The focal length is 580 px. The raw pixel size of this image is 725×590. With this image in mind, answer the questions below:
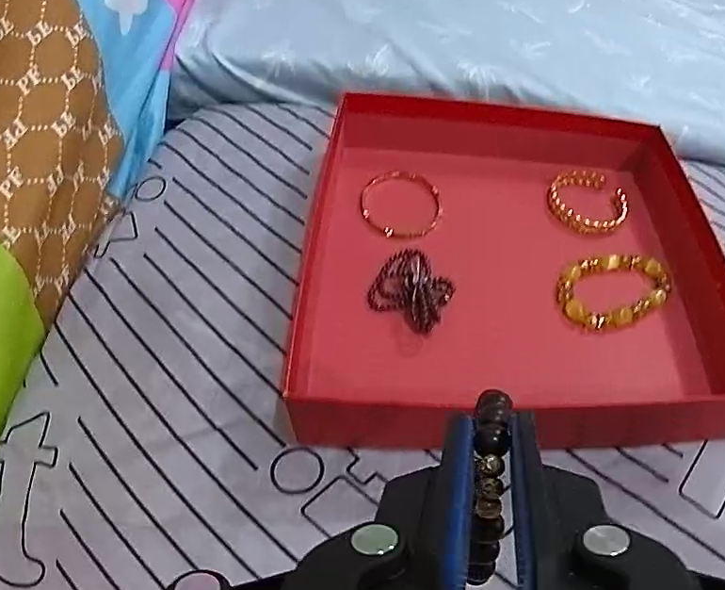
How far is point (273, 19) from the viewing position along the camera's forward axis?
0.484 m

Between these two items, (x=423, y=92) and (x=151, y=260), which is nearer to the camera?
(x=151, y=260)

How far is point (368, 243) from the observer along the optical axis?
1.185 feet

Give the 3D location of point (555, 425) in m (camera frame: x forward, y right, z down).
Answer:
(0.248, 0.086, 0.060)

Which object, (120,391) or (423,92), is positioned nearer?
(120,391)

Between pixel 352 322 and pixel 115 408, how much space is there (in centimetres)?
14.1

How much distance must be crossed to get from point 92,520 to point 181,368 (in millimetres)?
96

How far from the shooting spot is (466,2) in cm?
52.9

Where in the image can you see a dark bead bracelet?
(491,484)

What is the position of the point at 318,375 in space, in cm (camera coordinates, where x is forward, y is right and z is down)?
(30.0, -2.3, 4.2)

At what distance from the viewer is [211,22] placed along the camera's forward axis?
18.84 inches

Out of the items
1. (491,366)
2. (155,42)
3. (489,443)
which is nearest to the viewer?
(489,443)

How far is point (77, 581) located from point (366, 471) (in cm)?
15.6

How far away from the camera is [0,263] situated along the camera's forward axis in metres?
0.280

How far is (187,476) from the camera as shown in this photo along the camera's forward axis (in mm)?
265

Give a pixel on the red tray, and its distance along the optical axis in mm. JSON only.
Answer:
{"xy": [531, 356], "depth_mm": 308}

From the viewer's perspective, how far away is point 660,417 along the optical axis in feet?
0.795

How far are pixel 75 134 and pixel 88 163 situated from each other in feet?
0.096

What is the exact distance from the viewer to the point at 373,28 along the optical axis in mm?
472
